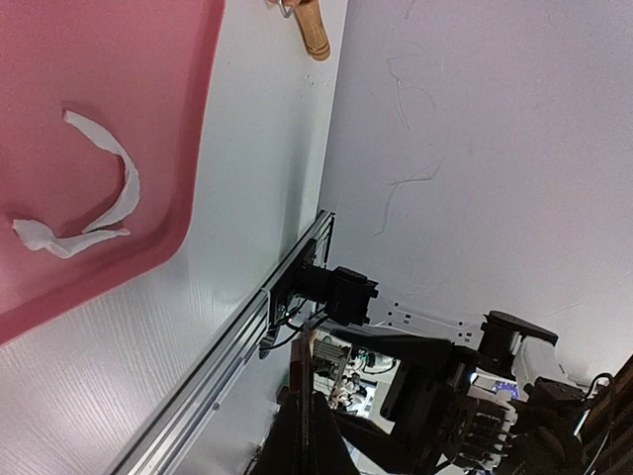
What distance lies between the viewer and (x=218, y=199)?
311 mm

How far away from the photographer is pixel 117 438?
0.223 meters

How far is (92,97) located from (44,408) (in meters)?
0.190

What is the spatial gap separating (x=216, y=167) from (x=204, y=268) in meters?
0.099

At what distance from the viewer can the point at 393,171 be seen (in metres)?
0.648

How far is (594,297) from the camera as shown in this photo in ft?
1.933

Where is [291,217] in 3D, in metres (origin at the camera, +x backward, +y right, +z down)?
(-0.550, -0.027, -0.023)

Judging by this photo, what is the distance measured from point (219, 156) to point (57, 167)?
16.6cm

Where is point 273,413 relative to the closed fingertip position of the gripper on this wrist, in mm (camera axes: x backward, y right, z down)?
(-731, -95, 444)

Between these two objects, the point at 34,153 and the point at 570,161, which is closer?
the point at 34,153

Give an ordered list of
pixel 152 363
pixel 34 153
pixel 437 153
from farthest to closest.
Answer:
pixel 437 153, pixel 152 363, pixel 34 153

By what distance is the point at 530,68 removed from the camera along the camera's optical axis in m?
0.472

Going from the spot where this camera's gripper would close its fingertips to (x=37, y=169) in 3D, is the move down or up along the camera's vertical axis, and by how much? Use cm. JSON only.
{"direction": "up", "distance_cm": 8.1}

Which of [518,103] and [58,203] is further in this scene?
[518,103]

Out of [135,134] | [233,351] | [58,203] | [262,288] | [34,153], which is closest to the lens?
[34,153]

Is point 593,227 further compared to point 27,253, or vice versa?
point 593,227

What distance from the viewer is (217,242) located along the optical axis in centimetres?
33.0

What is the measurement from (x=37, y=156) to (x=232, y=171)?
212mm

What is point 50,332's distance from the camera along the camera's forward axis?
151mm

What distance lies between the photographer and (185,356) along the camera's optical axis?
0.319 metres

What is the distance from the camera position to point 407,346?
0.208m

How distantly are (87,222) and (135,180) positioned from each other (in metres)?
0.043

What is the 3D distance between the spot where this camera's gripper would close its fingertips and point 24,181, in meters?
0.155

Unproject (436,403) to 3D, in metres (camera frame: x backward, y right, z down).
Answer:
(-0.192, 0.085, 0.114)

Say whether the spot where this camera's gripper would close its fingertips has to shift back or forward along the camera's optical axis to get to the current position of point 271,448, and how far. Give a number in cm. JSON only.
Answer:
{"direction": "back", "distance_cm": 3.1}

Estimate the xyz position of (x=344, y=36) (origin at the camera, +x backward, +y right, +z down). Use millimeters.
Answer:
(-562, 69, -368)

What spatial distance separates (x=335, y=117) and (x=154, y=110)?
49.1 cm
